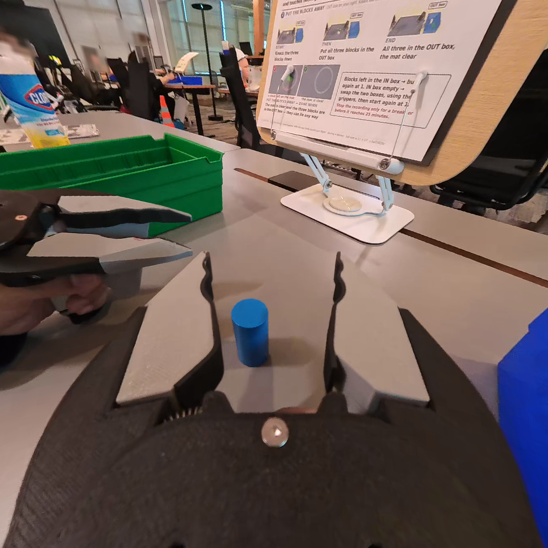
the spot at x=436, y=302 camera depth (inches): 10.9
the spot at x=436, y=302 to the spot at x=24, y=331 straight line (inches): 16.5
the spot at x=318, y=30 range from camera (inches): 12.0
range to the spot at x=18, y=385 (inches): 7.7
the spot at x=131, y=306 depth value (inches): 10.3
